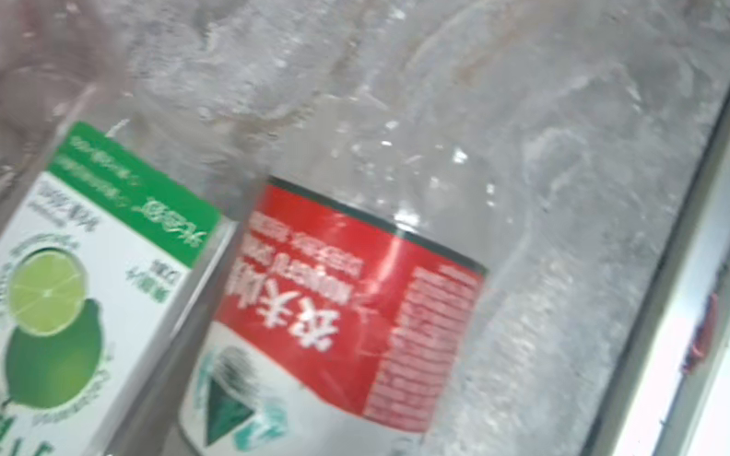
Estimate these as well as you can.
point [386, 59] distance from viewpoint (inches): 9
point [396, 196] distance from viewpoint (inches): 6
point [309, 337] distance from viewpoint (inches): 6
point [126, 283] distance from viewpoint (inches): 7
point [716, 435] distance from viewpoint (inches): 9
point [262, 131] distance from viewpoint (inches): 9
